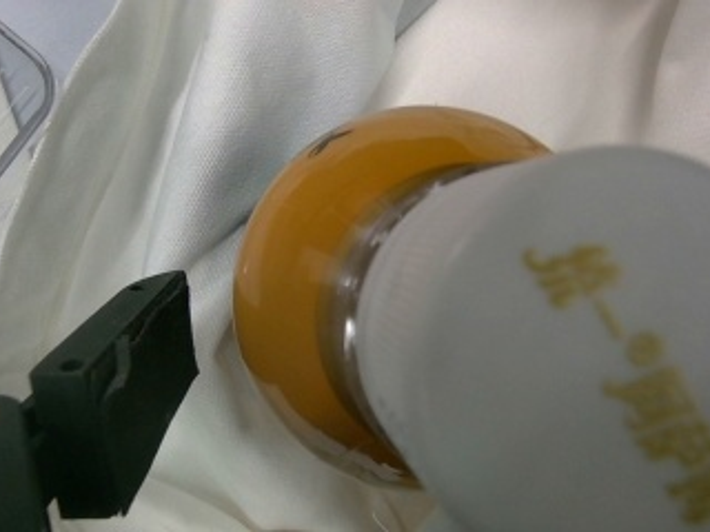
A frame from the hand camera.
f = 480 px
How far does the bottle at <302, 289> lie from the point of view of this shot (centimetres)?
8.3 centimeters.
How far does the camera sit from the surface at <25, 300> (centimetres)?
11.8 centimeters.
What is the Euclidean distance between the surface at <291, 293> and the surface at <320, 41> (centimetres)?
8.1 centimeters.
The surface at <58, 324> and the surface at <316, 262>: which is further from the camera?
The surface at <58, 324>.
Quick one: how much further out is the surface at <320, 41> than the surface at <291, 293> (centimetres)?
4.7 centimeters.
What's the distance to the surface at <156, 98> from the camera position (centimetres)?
14.3 centimeters.
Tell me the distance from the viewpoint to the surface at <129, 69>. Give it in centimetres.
12.3 centimeters.
